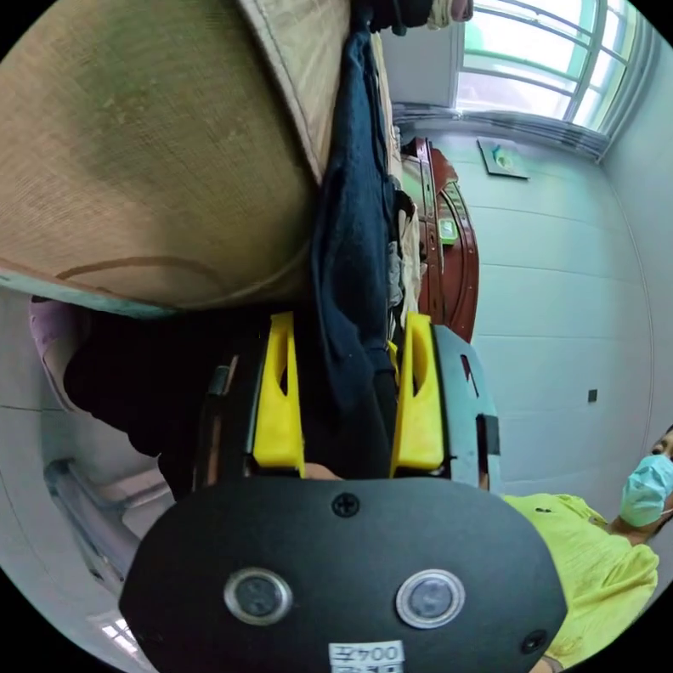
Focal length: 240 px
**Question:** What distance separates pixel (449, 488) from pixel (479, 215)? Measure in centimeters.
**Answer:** distance from pixel (449, 488) to pixel (479, 215) is roughly 281.1 cm

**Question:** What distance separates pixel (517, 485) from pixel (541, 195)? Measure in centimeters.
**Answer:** distance from pixel (517, 485) to pixel (541, 195) is roughly 315.3 cm

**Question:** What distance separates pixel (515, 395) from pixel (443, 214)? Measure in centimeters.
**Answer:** distance from pixel (515, 395) to pixel (443, 214) is roughly 185.5 cm

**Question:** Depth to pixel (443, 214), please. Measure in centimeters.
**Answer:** Seen from the camera, pixel (443, 214) lies at a depth of 201.1 cm.

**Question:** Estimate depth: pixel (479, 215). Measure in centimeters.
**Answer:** Pixel (479, 215) sits 205.1 cm from the camera.

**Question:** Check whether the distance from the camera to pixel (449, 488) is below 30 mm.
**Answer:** No

